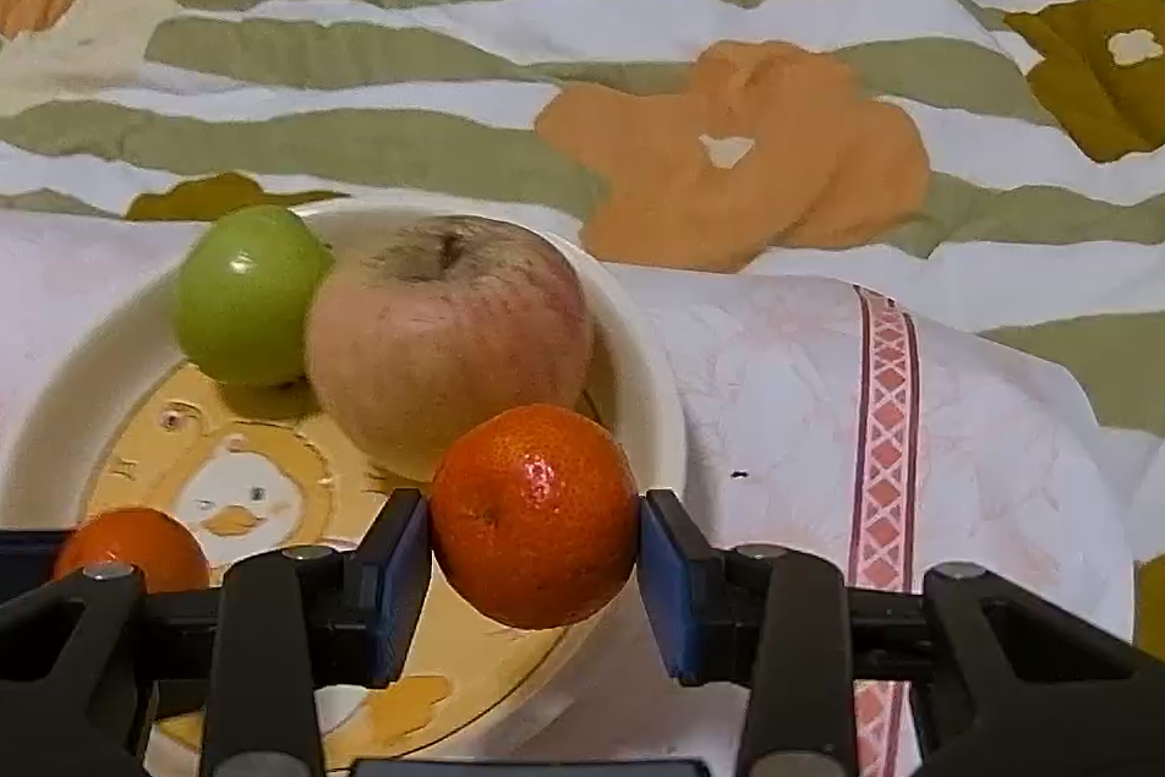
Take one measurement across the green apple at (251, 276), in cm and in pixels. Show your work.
Actual size ≈ 5.6 cm
Edges: (224, 384), (270, 206)
Apparent size = √((270 - 224)² + (384 - 206)²) = 184 px
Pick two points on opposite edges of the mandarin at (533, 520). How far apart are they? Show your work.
Actual size ≈ 3.5 cm
Edges: (530, 405), (537, 628)
Apparent size = √((537 - 530)² + (628 - 405)²) = 223 px
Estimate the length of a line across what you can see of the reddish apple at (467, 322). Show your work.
Actual size ≈ 7.3 cm
Edges: (318, 399), (573, 269)
Apparent size = √((573 - 318)² + (399 - 269)²) = 286 px
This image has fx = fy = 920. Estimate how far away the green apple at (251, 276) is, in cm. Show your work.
Distance = focal length · actual size / apparent size = 920 · 5.6 / 184 = 28.0 cm
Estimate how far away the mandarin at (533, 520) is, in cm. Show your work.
Distance = focal length · actual size / apparent size = 920 · 3.5 / 223 = 14.4 cm
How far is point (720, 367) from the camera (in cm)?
27.5
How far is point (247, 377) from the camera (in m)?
0.269
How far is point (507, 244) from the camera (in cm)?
22.9
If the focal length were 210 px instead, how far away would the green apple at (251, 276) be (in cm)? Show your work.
Distance = focal length · actual size / apparent size = 210 · 5.6 / 184 = 6.4 cm
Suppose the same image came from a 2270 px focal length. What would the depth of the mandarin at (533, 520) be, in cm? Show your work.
Distance = focal length · actual size / apparent size = 2270 · 3.5 / 223 = 35.6 cm
